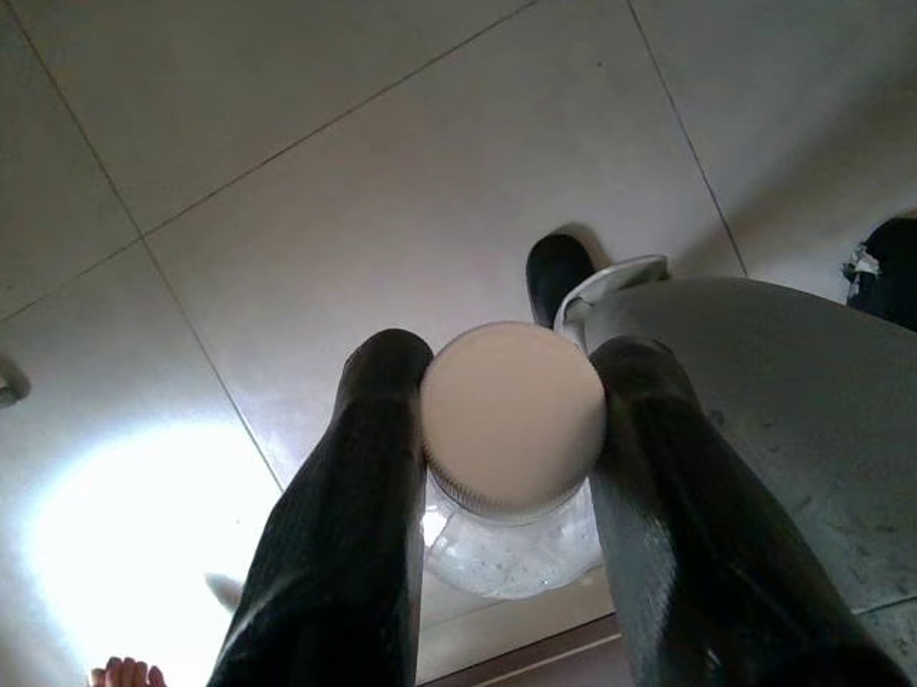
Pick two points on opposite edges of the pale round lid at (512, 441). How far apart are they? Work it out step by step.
Real span ≈ 2.8 cm
Edge pixels: (512, 322), (512, 515)
Span in the image = 515 − 322 = 193 px
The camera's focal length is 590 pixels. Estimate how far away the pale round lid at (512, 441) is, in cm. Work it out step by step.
Distance from the camera = focal length × real span / span in the image = 590 × 2.8 / 193 = 8.6 cm
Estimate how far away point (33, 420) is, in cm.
74.2
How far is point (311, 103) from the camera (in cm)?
58.9
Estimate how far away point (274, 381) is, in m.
0.672
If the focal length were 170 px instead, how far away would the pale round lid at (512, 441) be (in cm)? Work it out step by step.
Distance from the camera = focal length × real span / span in the image = 170 × 2.8 / 193 = 2.5 cm
